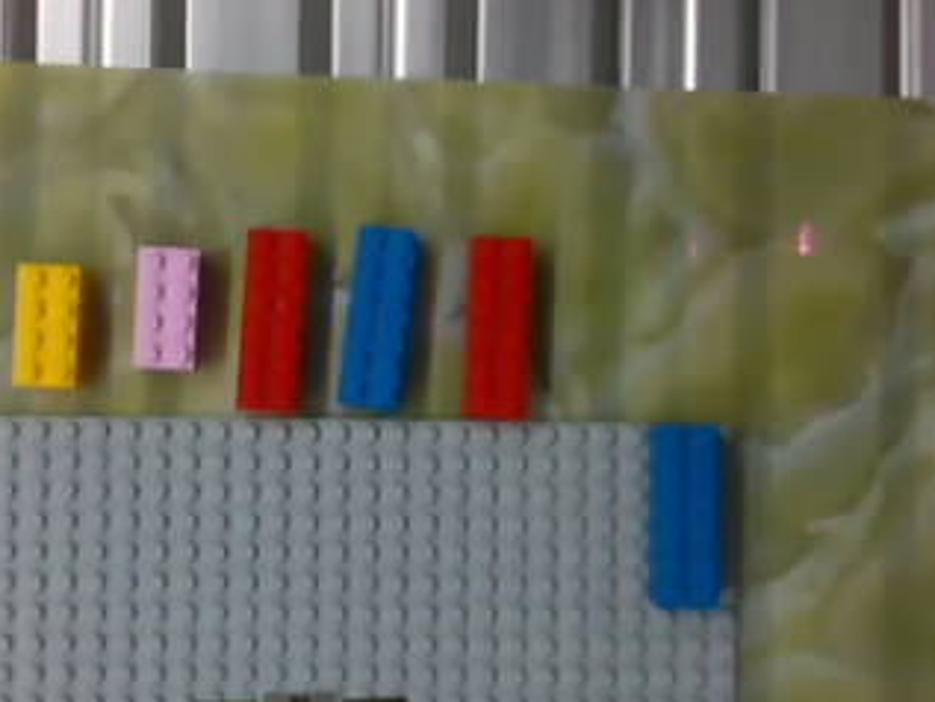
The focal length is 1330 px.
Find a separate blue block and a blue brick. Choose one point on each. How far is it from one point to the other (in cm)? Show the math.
Separate blue block: at (387, 246), depth ≈ 34.9 cm
Blue brick: at (682, 446), depth ≈ 34.9 cm
Difference across the image ≈ 9.3 cm
Depth difference = 34.9 − 34.9 = 0.0 cm
Straight-line distance = √(difference across the image² + depth difference²) = √(9.3² + 0.0²) = 9.3 cm
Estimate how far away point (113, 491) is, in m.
0.351
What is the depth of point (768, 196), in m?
0.363
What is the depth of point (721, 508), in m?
0.356
